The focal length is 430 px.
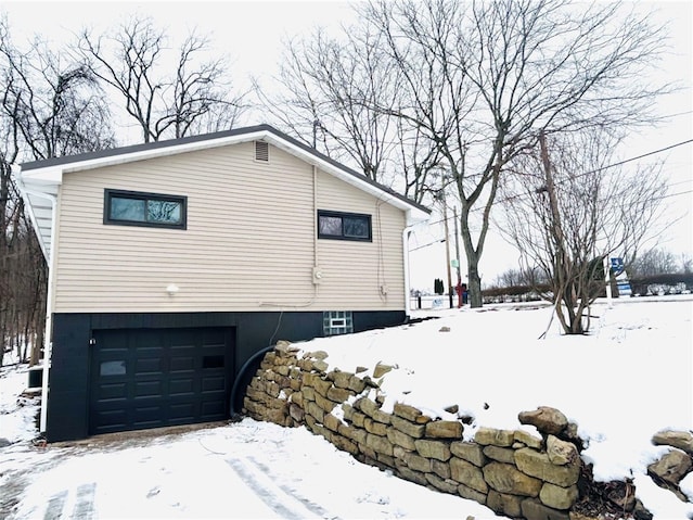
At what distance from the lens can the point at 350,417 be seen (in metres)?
5.04

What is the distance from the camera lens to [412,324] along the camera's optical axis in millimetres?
8596

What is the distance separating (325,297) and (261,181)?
273 centimetres

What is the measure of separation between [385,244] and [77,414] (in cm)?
659

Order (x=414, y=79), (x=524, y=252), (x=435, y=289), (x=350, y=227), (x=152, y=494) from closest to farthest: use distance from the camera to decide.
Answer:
(x=152, y=494) → (x=524, y=252) → (x=350, y=227) → (x=414, y=79) → (x=435, y=289)

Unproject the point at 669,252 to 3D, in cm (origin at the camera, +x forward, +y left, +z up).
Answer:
(2587, -1962, 46)

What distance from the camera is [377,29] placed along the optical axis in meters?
15.2

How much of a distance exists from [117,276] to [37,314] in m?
13.3

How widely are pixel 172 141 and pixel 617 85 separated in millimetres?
12287

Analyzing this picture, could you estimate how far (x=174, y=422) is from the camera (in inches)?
300

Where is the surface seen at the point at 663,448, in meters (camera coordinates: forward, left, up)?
(2.79, -2.07, -1.24)

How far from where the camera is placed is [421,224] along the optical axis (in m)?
10.3

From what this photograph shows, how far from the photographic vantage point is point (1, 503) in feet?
13.9

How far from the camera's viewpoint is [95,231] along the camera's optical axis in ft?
23.4

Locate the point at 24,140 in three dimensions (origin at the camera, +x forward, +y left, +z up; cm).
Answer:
(1566, 1187, 439)

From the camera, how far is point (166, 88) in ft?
62.7

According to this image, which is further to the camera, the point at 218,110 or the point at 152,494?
the point at 218,110

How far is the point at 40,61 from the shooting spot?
1555cm

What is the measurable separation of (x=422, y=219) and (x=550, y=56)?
7.45 m

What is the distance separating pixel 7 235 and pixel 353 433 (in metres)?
17.9

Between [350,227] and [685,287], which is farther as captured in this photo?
[685,287]

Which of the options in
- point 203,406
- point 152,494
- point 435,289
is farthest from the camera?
point 435,289
